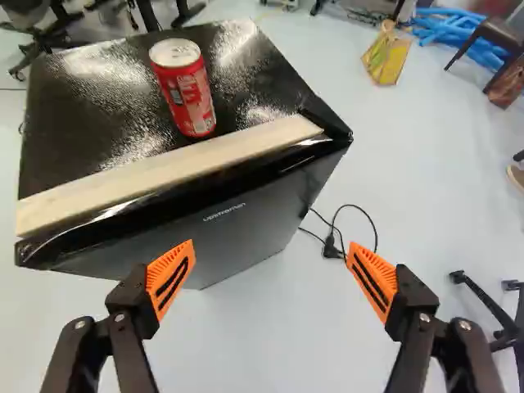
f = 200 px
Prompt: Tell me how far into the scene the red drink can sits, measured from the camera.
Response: about 0.233 m

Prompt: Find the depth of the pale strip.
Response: about 0.271 m

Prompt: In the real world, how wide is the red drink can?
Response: about 0.058 m

